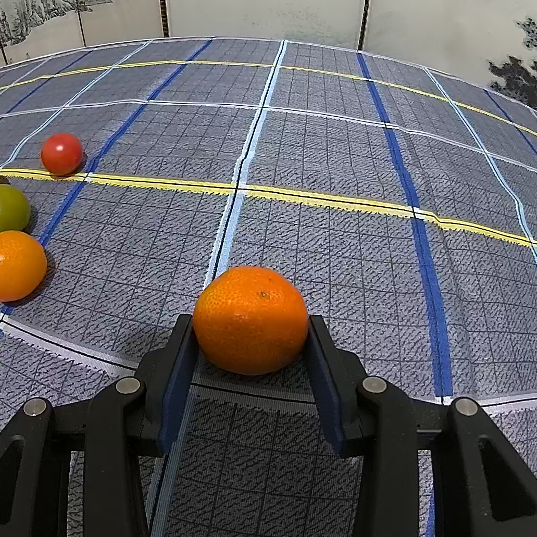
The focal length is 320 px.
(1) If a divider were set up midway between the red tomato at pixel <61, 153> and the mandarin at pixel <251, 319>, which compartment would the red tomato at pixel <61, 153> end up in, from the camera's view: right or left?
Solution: left
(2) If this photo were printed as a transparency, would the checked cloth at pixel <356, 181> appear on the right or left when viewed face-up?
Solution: right
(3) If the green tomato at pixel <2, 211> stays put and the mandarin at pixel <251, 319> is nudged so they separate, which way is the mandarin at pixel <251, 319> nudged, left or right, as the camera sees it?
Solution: right
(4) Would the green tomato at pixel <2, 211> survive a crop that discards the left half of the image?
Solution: no
